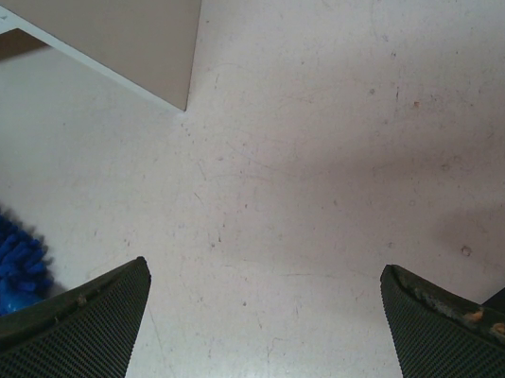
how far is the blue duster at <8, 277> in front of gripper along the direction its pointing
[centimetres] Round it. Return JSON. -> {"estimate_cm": 8}
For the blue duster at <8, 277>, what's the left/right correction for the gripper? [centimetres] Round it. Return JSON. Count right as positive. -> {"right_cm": -22}
